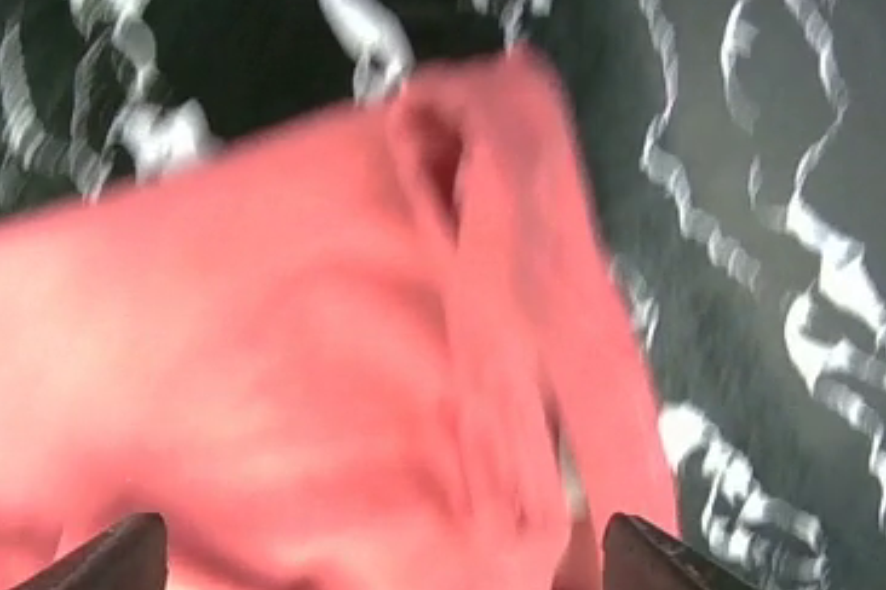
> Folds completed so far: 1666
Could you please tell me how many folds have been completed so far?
So far, 1666 folds have been completed.
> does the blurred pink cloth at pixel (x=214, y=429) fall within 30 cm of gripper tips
Yes
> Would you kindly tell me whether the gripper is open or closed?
It is open.
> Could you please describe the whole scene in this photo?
A pinkish-red piece of fabric with some folds fills much of the view, and the image is blurred. It lies over a dark surface with white, squiggly markings. The dark tips of a gripper show at the bottom edge.
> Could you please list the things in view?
Pinkish-red fabric, dark white-patterned surface, two gripper tips
